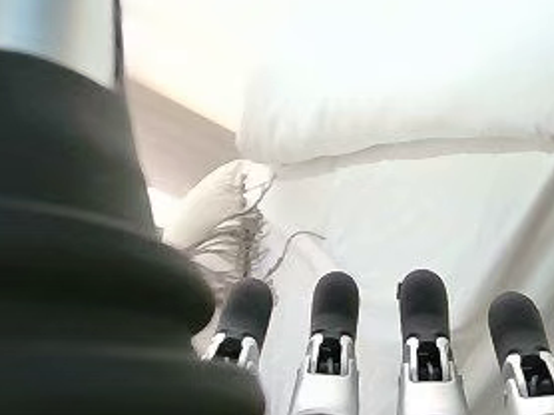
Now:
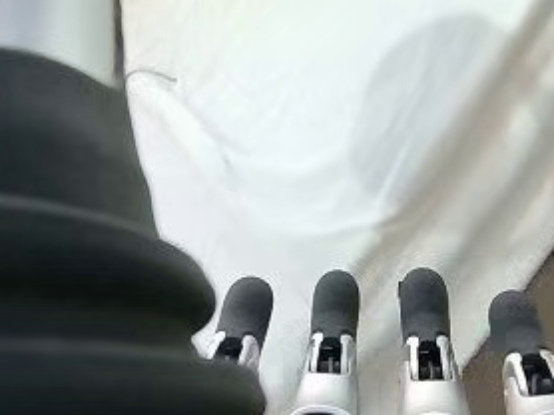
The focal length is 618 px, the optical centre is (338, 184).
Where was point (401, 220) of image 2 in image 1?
[463, 334]
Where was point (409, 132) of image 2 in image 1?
[468, 271]
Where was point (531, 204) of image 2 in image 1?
out of view
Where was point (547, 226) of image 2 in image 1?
out of view
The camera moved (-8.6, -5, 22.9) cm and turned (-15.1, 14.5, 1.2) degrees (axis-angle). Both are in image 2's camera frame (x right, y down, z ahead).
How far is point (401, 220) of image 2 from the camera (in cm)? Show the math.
Match in image 1: (463, 334)
Lens distortion: small
With the camera's turn undone = (463, 334) rotated by (15.1, -14.5, -1.2) degrees = (304, 165)
Shift in x = 304 - 401 = -97 px
Pixels from centre = 304 - 338 = -34 px
Depth = (focal length * move right - pixels from centre * move ahead) / shift = (618 * (-8.6) - (-34) * 22.9) / (-97) = (-5314.8 - (-778.6)) / (-97) = -4536.2 / (-97) = 46.8 cm
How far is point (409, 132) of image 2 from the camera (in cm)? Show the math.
Match in image 1: (468, 271)
Lens distortion: small
With the camera's turn undone = (468, 271) rotated by (15.1, -14.5, -1.2) degrees = (309, 105)
Shift in x = 309 - 409 = -100 px
Pixels from centre = 309 - 338 = -29 px
Depth = (focal length * move right - pixels from centre * move ahead) / shift = (618 * (-8.6) - (-29) * 22.9) / (-100) = (-5314.8 - (-664.1)) / (-100) = -4650.7 / (-100) = 46.5 cm
